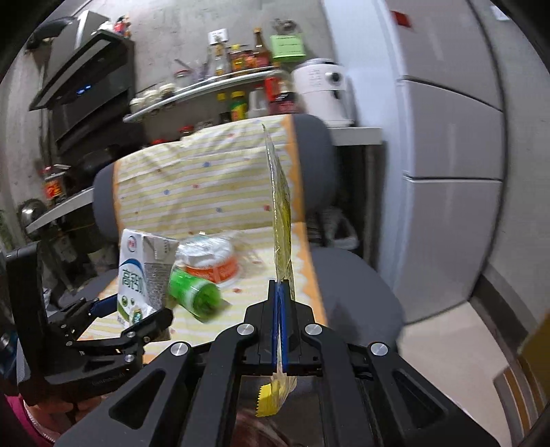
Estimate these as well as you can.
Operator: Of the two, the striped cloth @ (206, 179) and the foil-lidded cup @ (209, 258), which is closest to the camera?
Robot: The foil-lidded cup, it seems.
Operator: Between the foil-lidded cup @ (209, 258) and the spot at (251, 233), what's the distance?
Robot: Best guess: 0.157 m.
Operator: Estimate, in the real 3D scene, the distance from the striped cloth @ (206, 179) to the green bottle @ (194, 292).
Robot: It's about 0.299 m.
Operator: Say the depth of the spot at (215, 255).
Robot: Looks like 0.412 m.
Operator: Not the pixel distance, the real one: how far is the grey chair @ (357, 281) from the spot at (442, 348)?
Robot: Best guess: 0.641 m.
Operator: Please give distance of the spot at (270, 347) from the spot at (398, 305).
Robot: Close to 0.317 m.
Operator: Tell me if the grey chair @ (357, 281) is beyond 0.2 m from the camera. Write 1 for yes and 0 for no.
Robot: 1
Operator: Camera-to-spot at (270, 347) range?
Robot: The depth is 0.075 m.
